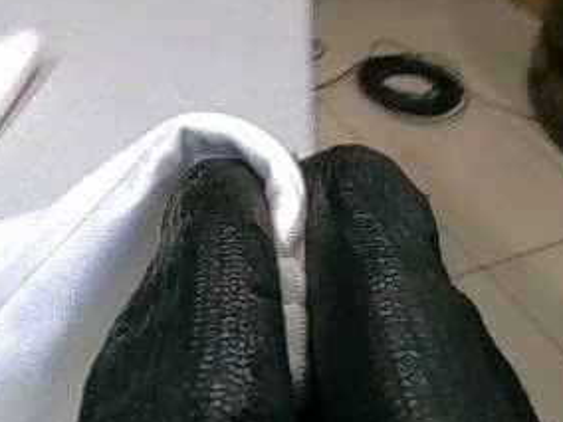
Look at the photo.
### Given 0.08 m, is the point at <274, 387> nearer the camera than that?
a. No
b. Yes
b

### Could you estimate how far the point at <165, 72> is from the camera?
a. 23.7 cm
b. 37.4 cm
b

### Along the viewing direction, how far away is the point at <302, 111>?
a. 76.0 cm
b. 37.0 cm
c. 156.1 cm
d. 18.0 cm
b

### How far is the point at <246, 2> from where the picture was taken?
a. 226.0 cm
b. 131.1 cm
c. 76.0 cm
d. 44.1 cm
d

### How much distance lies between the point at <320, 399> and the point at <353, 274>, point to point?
1.1 cm

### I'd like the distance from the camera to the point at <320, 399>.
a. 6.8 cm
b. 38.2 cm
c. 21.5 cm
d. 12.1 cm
a

